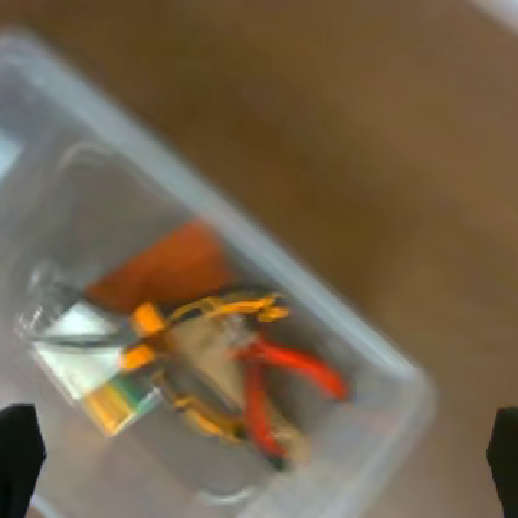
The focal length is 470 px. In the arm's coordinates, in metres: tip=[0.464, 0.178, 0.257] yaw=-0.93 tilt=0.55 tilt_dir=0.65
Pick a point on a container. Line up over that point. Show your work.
Container: at (20, 182)
Spot straight below the gripper: (264, 345)
Offset right in the picture ~ -0.197 m
Offset up in the picture ~ 0.127 m
Picture right, in the arm's axes = (cos(yaw), sin(yaw)) = (cos(-0.93), sin(-0.93)) = (0.598, -0.802)
Picture up, in the arm's axes = (-sin(yaw), cos(yaw)) = (0.802, 0.598)
Move = offset right * picture right + offset up * picture up = -0.197 * (0.598, -0.802) + 0.127 * (0.802, 0.598) = (-0.016, 0.234) m
Target = tip + move = (0.464, 0.178) + (-0.016, 0.234) = (0.448, 0.412) m
Length of the move = sqrt((-0.016)**2 + 0.234**2) = 0.235 m
Lined up before moving (within 0.02 m)? 0.235 >= 0.02, so no
